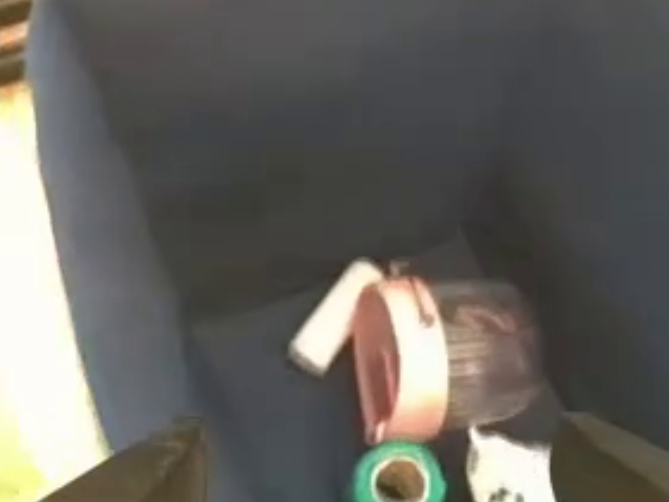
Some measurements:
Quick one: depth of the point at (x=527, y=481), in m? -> 0.375 m
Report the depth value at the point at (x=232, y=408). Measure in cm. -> 45.3 cm
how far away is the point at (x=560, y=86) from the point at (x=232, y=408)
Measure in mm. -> 254 mm
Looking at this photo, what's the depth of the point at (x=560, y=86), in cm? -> 41.0 cm
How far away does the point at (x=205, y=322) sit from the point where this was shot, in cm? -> 47.6 cm
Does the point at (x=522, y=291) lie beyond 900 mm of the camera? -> no
